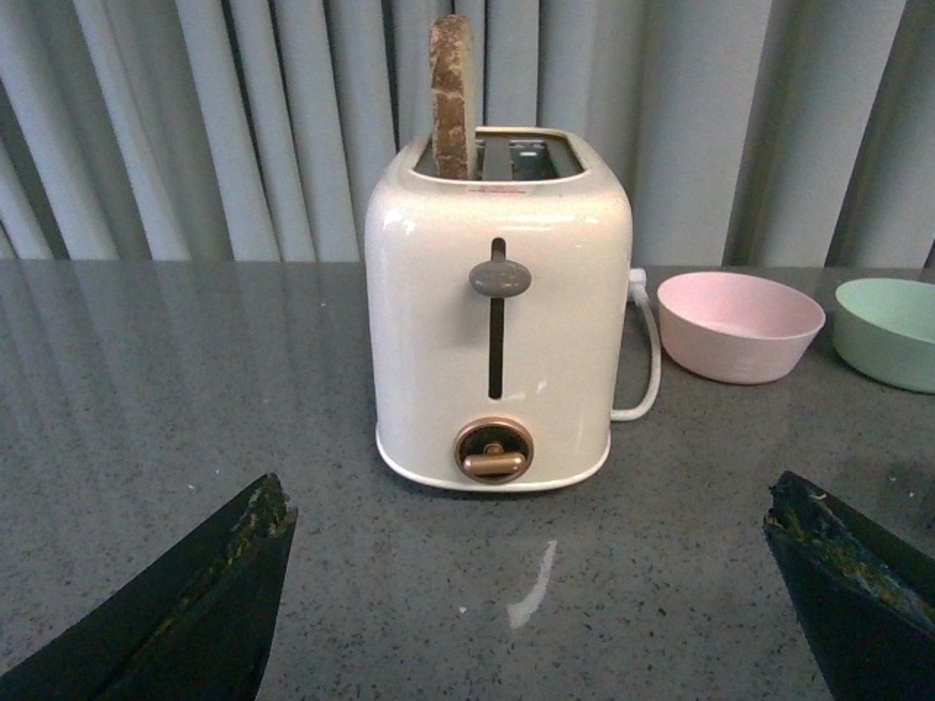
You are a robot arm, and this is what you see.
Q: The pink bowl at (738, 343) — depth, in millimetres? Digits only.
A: 394
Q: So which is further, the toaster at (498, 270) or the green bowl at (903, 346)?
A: green bowl
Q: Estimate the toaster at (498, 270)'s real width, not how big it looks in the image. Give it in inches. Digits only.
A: 4.8
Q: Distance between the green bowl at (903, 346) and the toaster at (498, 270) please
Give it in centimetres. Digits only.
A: 33.4
